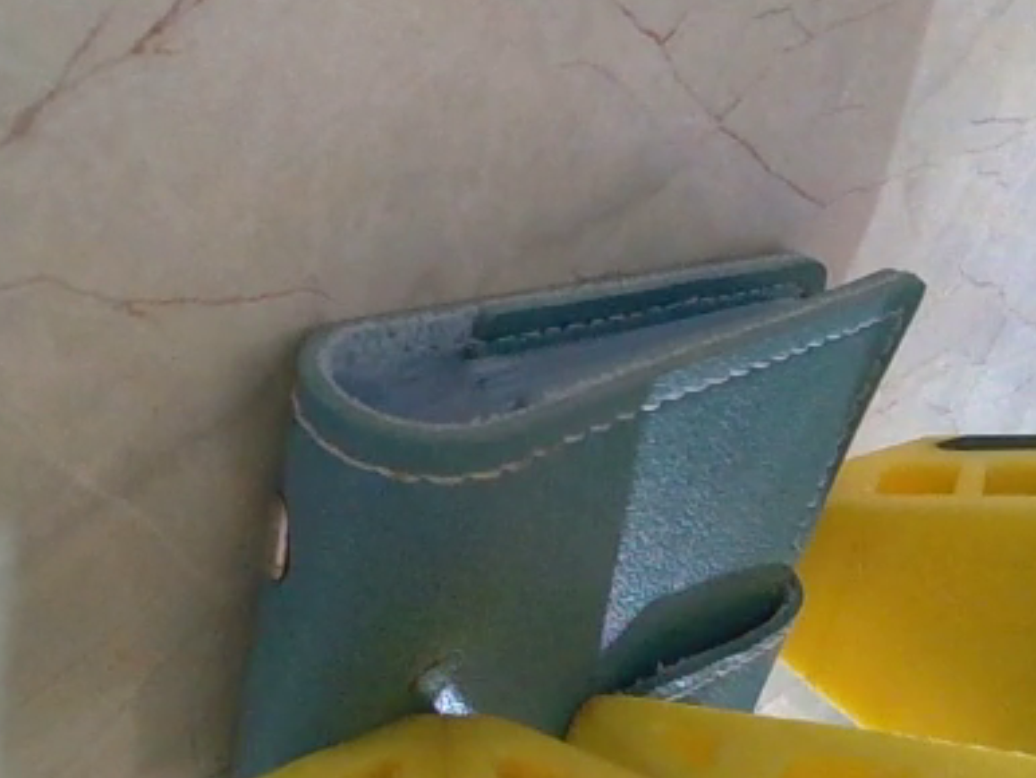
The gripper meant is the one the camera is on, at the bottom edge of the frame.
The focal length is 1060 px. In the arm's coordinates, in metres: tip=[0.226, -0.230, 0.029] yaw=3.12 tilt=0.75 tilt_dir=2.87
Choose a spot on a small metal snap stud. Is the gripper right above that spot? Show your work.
Small metal snap stud: at (441, 688)
Going straight down, the gripper lands at: (333, 666)
Offset right in the picture ≈ 0.001 m
Offset up in the picture ≈ 0.011 m (as if seen from straight overhead; perspective puts the point's pixel below the landing spot)
Picture right, in the arm's axes = (cos(yaw), sin(yaw)) = (cos(3.12), sin(3.12)) = (-1.000, 0.022)
Picture up, in the arm's axes = (-sin(yaw), cos(yaw)) = (-0.022, -1.000)
Move = offset right × picture right + offset up × picture up = 0.001 × (-1.000, 0.022) + 0.011 × (-0.022, -1.000) = (-0.001, -0.011) m
Goal = tip + move = (0.226, -0.230) + (-0.001, -0.011) = (0.225, -0.241) m
Distance to move = √((-0.001)² + (-0.011)²) = 0.011 m
Lined up (within 0.02 m)? 0.011 < 0.02, so yes
